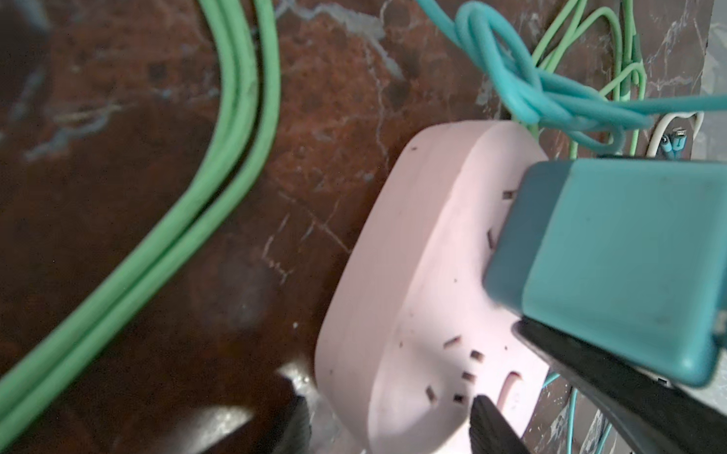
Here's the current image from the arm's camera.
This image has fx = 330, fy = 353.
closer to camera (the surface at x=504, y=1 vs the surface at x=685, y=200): the surface at x=685, y=200
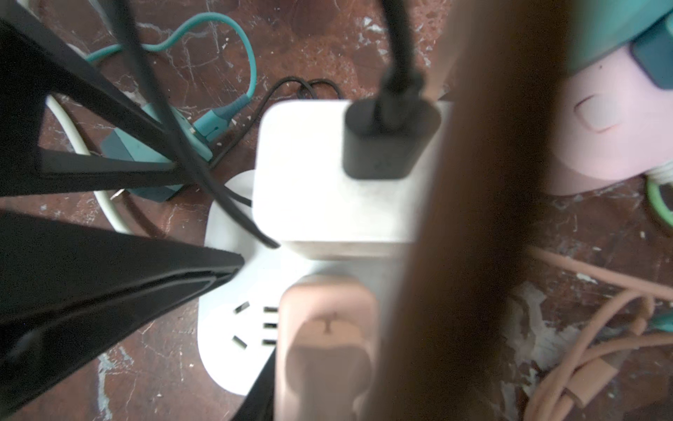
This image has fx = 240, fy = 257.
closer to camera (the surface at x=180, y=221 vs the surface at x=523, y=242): the surface at x=523, y=242
